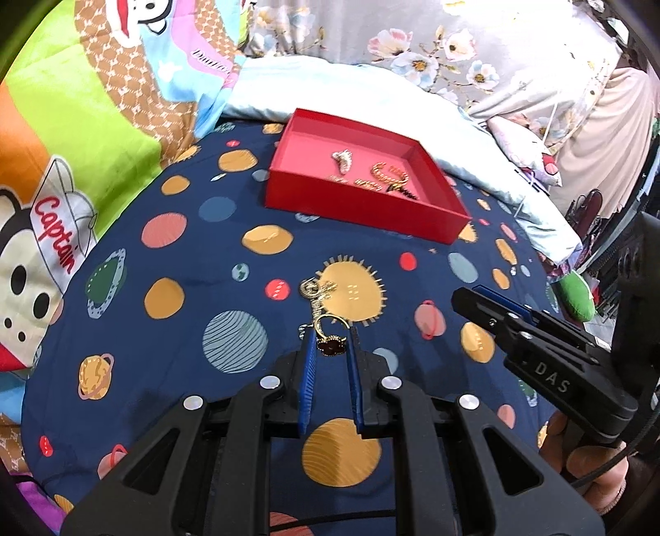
Quick one: depth of the point at (458, 77)? In millimeters, please.
Answer:
about 847 millimeters
Depth difference? the point at (319, 243) vs. the point at (298, 323). In millimeters, please.
Answer:
about 59 millimeters
From where the camera stands, is the point at (285, 255) or the point at (456, 219) closer?
Answer:
the point at (285, 255)
Distance of the point at (313, 304) from camera < 100 millimeters?
Answer:
no
How far is the point at (313, 304) from the point at (298, 323)? In millimeters, please.
Answer:
about 23 millimeters
In this picture, how far from the camera is the point at (413, 188)? In millimeters, please.
Answer:
about 382 millimeters
